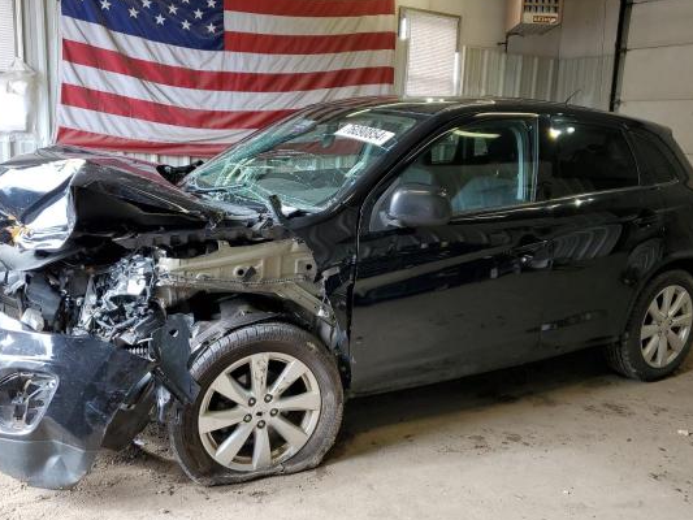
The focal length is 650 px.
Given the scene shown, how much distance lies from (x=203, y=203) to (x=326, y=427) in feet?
3.52

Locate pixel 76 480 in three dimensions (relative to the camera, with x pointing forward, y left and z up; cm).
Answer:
(227, 94, -77)

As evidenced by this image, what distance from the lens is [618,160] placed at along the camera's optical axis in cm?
369

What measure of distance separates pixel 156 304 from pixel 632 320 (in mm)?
2747

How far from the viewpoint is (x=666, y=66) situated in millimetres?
8121

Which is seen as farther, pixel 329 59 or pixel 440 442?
pixel 329 59

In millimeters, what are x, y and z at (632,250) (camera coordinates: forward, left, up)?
(3615, -1569, 54)

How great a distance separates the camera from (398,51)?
7.60 metres

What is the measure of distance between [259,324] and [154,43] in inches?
164

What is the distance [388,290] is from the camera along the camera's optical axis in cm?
279

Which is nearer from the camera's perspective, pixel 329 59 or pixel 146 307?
pixel 146 307

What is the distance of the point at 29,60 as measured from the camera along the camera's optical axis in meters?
5.44

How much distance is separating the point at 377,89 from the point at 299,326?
5072 millimetres

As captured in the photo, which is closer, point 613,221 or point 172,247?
point 172,247

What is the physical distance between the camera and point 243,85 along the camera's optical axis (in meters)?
6.36

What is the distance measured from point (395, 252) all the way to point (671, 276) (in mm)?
2055

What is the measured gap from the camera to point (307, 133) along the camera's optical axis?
3442 mm

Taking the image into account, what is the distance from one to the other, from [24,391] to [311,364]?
107 centimetres

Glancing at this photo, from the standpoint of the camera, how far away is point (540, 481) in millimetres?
2874

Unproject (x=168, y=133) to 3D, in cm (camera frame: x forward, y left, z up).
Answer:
(605, 166, 118)

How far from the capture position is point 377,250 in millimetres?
2751

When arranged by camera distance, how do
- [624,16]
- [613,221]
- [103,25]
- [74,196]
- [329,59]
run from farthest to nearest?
[624,16]
[329,59]
[103,25]
[613,221]
[74,196]

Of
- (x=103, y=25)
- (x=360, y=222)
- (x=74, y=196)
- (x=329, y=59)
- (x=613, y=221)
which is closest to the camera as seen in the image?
(x=74, y=196)
